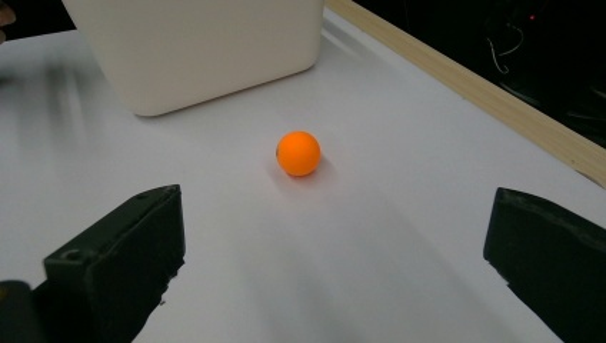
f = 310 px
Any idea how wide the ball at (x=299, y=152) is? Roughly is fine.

approx. 0.04 meters

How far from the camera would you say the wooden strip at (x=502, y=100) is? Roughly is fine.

approx. 0.39 meters

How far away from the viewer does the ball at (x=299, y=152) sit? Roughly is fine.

approx. 0.27 meters

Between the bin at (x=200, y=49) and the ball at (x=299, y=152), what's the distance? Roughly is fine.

approx. 0.15 meters

